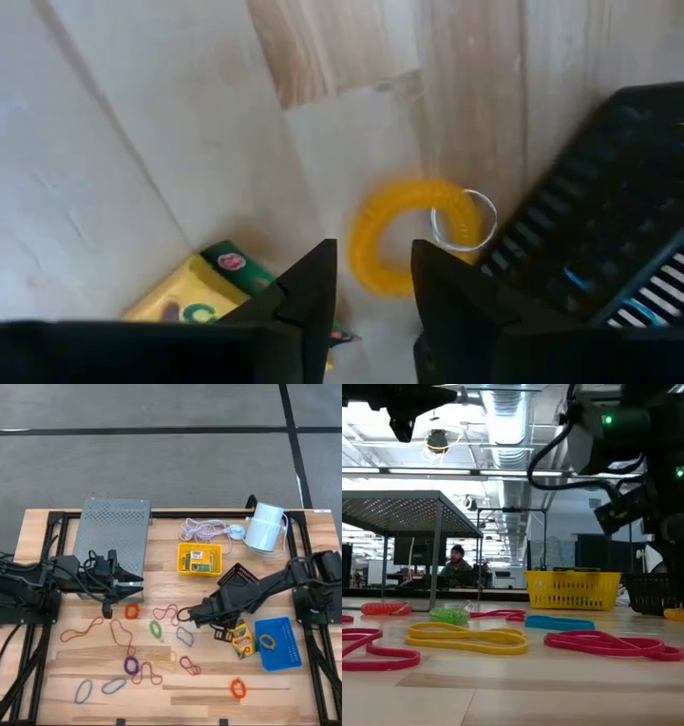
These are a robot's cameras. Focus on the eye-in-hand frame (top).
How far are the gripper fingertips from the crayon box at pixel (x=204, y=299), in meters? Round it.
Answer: About 0.06 meters.
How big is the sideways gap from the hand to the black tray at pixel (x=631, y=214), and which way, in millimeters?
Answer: Roughly 66 millimeters right for the black tray at pixel (x=631, y=214).
